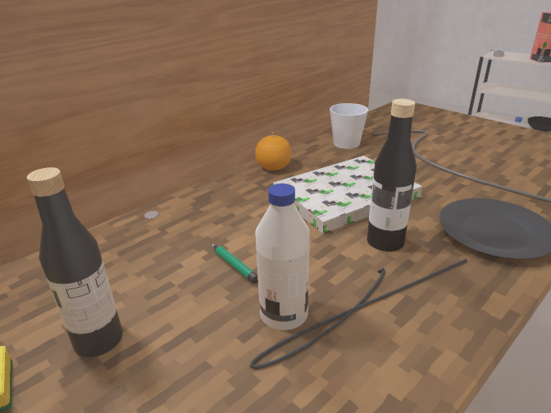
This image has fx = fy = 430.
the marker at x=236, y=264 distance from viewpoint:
646 mm
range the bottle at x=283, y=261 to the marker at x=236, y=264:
168 mm
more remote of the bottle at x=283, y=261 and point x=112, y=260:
point x=112, y=260
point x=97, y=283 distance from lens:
484 mm
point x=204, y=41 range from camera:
926 mm
